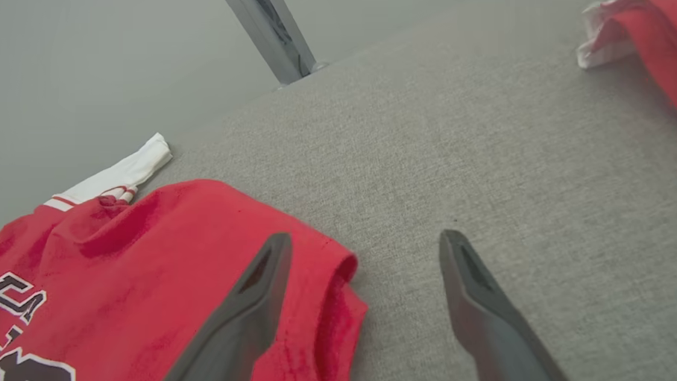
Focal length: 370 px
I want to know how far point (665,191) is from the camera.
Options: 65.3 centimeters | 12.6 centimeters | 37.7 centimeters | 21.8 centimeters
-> 12.6 centimeters
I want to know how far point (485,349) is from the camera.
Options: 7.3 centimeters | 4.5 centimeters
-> 7.3 centimeters
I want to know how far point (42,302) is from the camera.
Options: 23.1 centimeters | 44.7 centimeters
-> 23.1 centimeters
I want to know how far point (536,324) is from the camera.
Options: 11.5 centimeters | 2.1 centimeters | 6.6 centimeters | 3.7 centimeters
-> 11.5 centimeters
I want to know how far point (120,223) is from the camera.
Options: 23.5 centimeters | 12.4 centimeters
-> 23.5 centimeters
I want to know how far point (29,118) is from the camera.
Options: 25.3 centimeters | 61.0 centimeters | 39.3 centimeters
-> 61.0 centimeters
